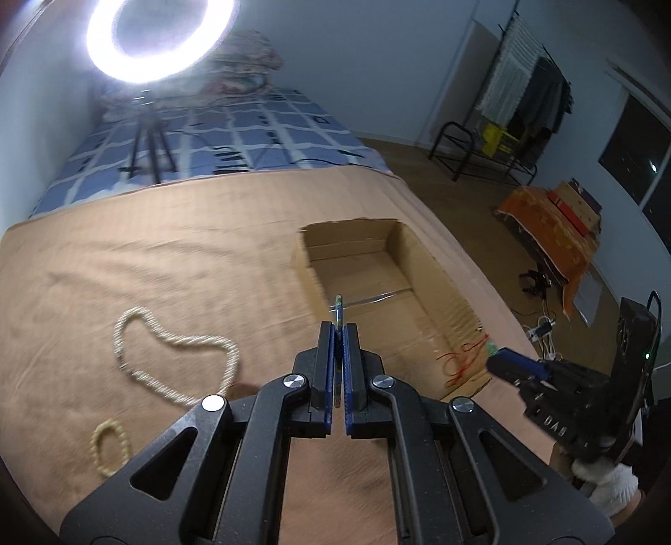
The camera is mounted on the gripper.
Of the point at 328,442 and the point at 472,214, which is a longer way from the camera?

the point at 472,214

What is the distance between the camera and the point at 500,197? (in millimetres)

1826 mm

i need the depth for the point at 439,254
(in millimetres)

461 mm

